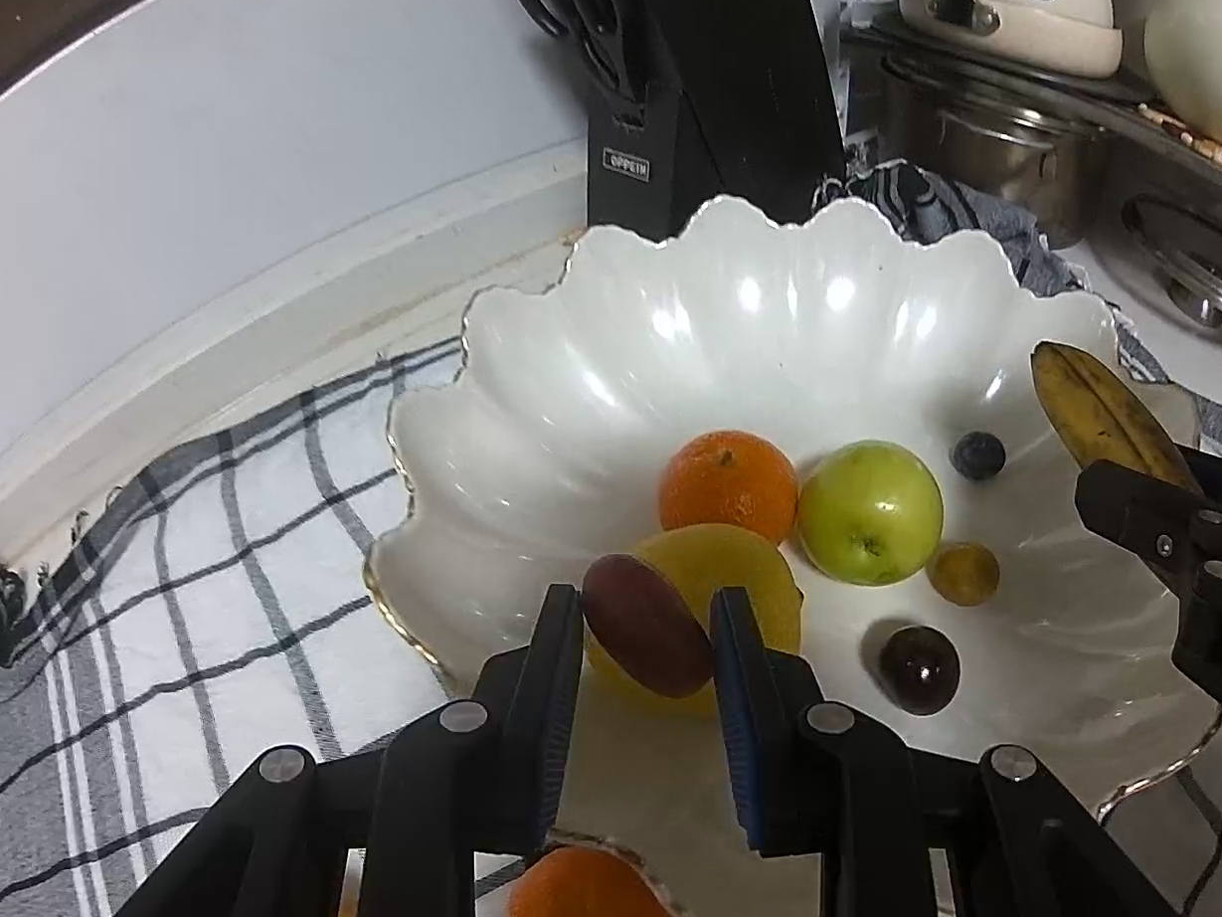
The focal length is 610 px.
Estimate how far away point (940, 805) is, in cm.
6.1
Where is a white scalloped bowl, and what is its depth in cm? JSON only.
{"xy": [753, 331], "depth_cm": 27.6}
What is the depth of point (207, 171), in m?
0.250
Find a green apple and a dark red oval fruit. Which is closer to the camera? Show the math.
Green apple: pixel (872, 512), depth ≈ 17.7 cm
Dark red oval fruit: pixel (648, 640), depth ≈ 11.3 cm
Depths: 11.3 < 17.7
Closer: dark red oval fruit
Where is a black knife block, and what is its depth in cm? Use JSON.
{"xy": [703, 63], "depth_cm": 26.0}
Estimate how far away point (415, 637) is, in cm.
14.3
